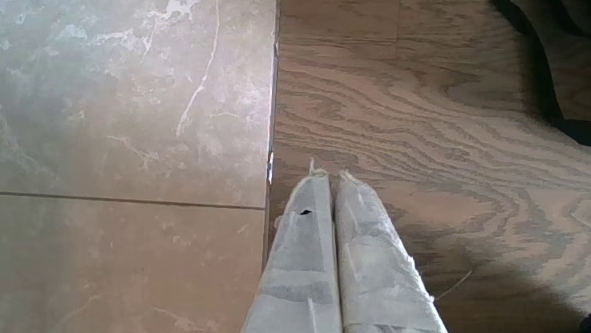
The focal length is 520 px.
Input: What's the distance from my viewpoint to the grey tile at 8,161?
(A) 85 cm
(B) 56 cm
(C) 37 cm
(D) 130 cm
Output: B
Input: What's the distance from my viewpoint to the spot at 74,176?
(A) 31 cm
(B) 56 cm
(C) 17 cm
(D) 9 cm
Output: B
Input: What's the distance from my viewpoint to the spot at 125,210?
(A) 29 cm
(B) 106 cm
(C) 203 cm
(D) 56 cm
Output: D
Input: What's the distance from my viewpoint to the spot at 467,64?
(A) 56 cm
(B) 37 cm
Output: A
Input: What's the distance from my viewpoint to the spot at 326,69?
(A) 56 cm
(B) 37 cm
Output: A
